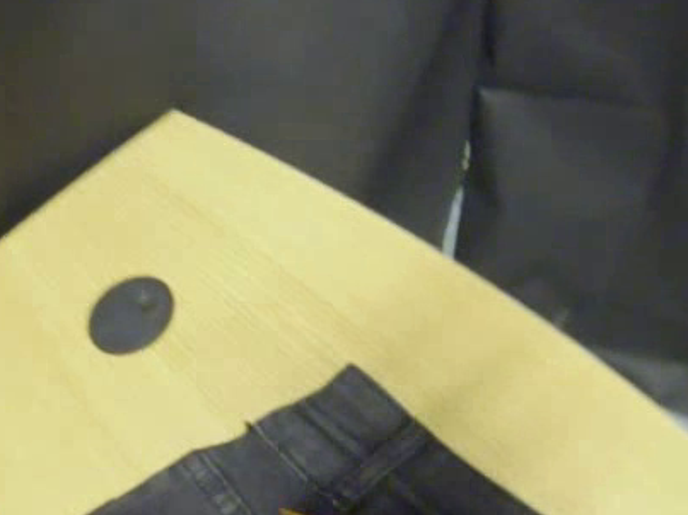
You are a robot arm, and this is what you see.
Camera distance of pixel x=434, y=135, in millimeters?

Depth: 630 mm.

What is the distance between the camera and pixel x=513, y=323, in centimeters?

I'd estimate 26.0 cm.

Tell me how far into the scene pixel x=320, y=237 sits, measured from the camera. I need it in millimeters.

Pixel x=320, y=237 sits about 310 mm away.

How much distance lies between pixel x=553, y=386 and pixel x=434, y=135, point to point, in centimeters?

Estimated: 45.3 cm.

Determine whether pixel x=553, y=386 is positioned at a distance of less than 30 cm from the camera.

yes

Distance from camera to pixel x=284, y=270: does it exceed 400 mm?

no

